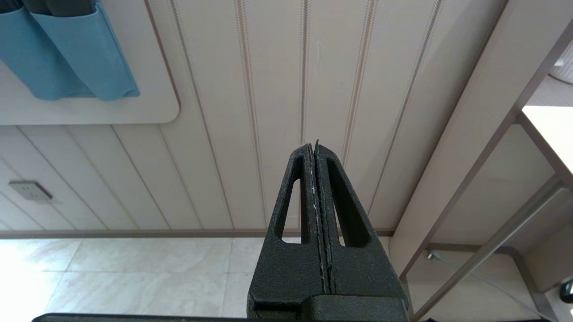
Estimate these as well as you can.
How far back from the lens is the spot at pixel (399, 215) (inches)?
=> 41.2 in
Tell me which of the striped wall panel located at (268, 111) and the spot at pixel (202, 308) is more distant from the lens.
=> the spot at pixel (202, 308)
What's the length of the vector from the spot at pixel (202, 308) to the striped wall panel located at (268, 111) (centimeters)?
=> 68.5 cm
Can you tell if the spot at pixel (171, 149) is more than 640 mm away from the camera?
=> yes
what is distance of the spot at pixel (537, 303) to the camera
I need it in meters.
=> 0.966 m
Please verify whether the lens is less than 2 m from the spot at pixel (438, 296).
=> yes
